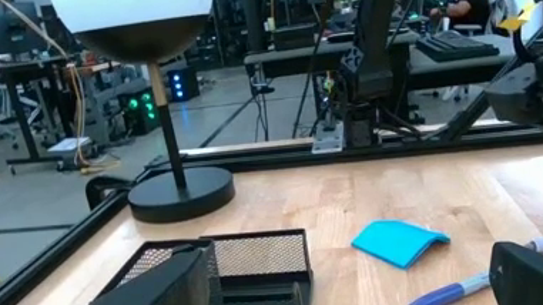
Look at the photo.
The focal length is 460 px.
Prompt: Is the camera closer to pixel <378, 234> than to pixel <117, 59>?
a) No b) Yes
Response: b) Yes

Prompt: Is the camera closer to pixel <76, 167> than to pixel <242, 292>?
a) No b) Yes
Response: a) No

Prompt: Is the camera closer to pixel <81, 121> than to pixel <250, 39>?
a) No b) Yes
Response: a) No

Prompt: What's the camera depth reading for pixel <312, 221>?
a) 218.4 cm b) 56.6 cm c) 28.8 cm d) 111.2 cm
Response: b) 56.6 cm

